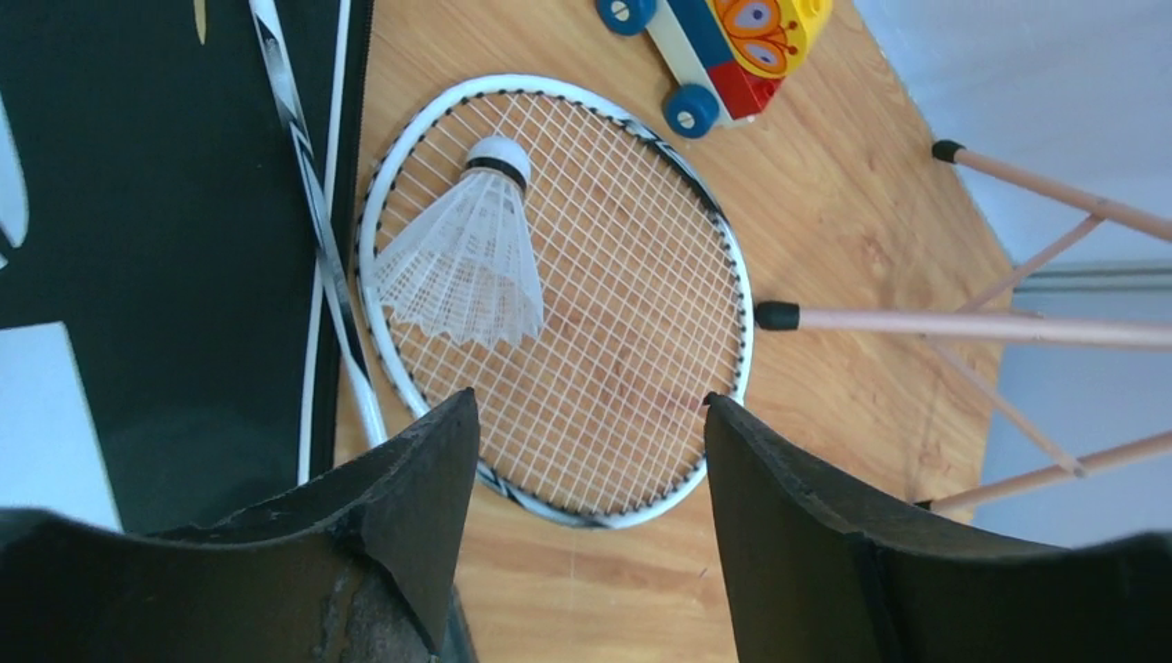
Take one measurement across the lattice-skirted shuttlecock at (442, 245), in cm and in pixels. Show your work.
True span ≈ 5.5 cm
Opposite edges: (381, 251), (530, 238)
Span in pixels = √((530 − 381)² + (251 − 238)²) = 150 px
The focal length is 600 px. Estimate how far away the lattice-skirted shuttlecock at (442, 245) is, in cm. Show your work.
Distance = focal length × true span / span in pixels = 600 × 5.5 / 150 = 22.0 cm
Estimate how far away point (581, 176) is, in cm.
28.7
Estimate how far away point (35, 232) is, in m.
0.15
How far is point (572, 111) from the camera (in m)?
0.28
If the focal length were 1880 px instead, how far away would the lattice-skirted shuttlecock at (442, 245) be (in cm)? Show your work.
Distance = focal length × true span / span in pixels = 1880 × 5.5 / 150 = 68.9 cm
